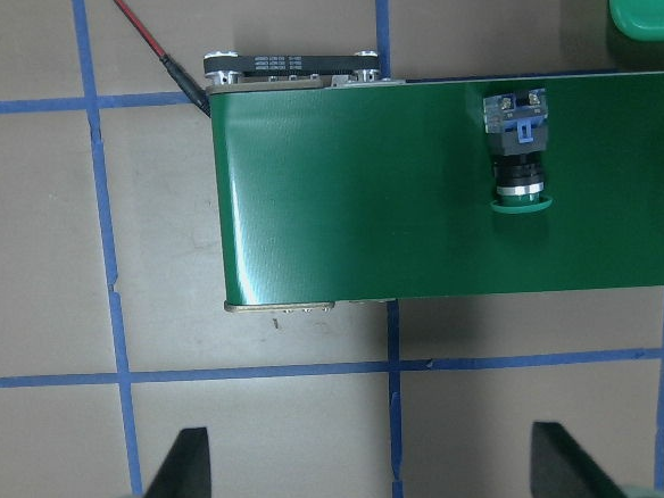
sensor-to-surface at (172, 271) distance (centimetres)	45
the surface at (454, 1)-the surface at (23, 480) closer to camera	surface at (454, 1)
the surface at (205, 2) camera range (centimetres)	41
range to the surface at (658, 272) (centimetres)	38
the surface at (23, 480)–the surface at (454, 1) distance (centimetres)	56
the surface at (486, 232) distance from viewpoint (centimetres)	37
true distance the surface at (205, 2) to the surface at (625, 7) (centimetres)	32
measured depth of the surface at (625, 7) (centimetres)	39
